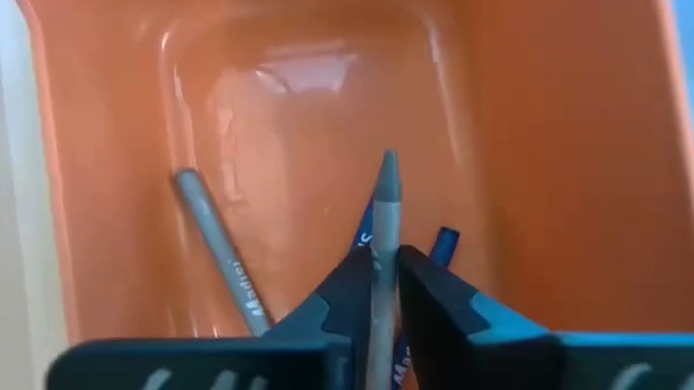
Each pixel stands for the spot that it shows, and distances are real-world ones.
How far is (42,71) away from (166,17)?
2.33 inches

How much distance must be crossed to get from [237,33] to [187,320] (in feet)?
0.363

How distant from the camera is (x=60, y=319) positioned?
0.136 m

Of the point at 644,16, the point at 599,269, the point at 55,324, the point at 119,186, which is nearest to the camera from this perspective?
the point at 644,16

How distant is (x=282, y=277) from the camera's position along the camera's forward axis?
5.53 inches

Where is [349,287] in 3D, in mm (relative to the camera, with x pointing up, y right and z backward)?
(-19, 1, -76)

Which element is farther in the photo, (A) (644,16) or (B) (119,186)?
(B) (119,186)

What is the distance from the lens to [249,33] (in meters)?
0.140

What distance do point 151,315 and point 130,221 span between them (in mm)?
32

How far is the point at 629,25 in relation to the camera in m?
0.074

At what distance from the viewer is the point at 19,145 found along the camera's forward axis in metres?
0.138

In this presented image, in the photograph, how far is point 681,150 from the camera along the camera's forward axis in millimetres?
68

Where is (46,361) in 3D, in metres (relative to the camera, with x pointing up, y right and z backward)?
(-0.061, -0.111, -0.135)

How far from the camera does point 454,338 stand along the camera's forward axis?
62 mm

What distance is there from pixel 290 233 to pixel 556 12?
4.27 inches

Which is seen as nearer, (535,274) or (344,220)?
(535,274)

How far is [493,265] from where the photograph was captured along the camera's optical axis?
13.5 centimetres

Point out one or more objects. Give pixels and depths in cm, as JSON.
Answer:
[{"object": "grey pencil", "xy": [387, 203], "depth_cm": 10.6}, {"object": "orange bin", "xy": [527, 141], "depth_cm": 11.2}]
